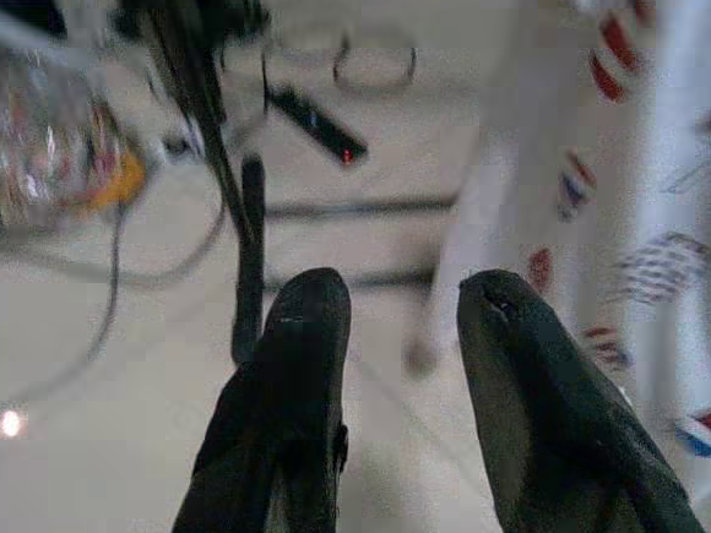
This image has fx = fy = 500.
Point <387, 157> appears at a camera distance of 95.1 cm.
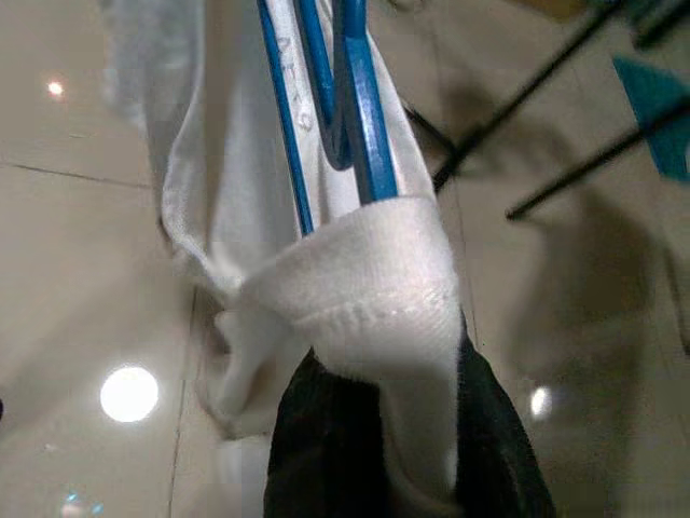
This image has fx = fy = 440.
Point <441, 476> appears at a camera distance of 6.2 cm.
